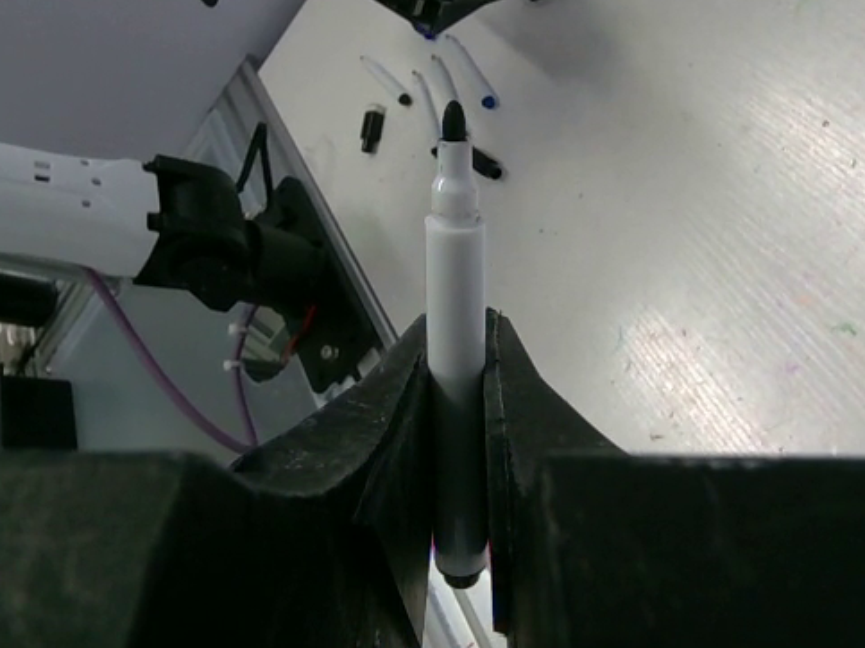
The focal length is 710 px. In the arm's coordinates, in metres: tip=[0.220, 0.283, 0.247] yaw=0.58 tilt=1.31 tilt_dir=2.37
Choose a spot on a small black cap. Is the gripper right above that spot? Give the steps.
Small black cap: pixel (452, 127)
Going straight down, the gripper lands at: (806, 421)
Gap right in the image: about 0.035 m, ignoring height (the point only appears left of the landing spot because of the viewpoint)
Gap up in the image: about 0.017 m
Image right, in the arm's axes = (cos(yaw), sin(yaw)) = (cos(0.58), sin(0.58)) = (0.836, 0.548)
Image up, in the arm's axes = (-sin(yaw), cos(yaw)) = (-0.548, 0.836)
Move = gap right * image right + gap up * image up = 0.035 * (0.836, 0.548) + 0.017 * (-0.548, 0.836) = (0.020, 0.033) m
Goal = tip + move = (0.220, 0.283) + (0.020, 0.033) = (0.240, 0.316) m
Distance to move = sqrt(0.020^2 + 0.033^2) = 0.039 m
Lined up (within 0.02 m)? 0.039 >= 0.02, so no
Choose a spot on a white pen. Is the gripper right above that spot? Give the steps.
White pen: pixel (457, 237)
Going straight down, the gripper lands at: (806, 421)
Gap right in the image: about 0.032 m, ignoring height (the point only appears left of the landing spot because of the viewpoint)
Gap up in the image: about 0.003 m
Image right, in the arm's axes = (cos(yaw), sin(yaw)) = (cos(0.58), sin(0.58)) = (0.836, 0.548)
Image up, in the arm's axes = (-sin(yaw), cos(yaw)) = (-0.548, 0.836)
Move = gap right * image right + gap up * image up = 0.032 * (0.836, 0.548) + 0.003 * (-0.548, 0.836) = (0.025, 0.020) m
Goal = tip + move = (0.220, 0.283) + (0.025, 0.020) = (0.245, 0.303) m
Distance to move = sqrt(0.025^2 + 0.020^2) = 0.032 m
Lined up (within 0.02 m)? 0.032 >= 0.02, so no
